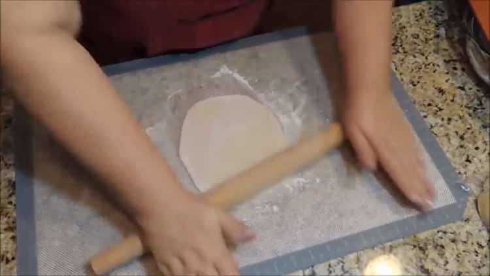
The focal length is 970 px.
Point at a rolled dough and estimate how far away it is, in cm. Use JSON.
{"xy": [227, 138], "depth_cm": 130.6}
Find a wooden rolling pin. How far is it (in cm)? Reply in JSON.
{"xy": [237, 189], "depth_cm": 123.1}
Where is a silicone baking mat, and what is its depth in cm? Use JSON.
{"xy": [277, 211], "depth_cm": 125.3}
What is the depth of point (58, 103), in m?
1.12
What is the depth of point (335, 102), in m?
1.35
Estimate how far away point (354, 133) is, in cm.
127.2
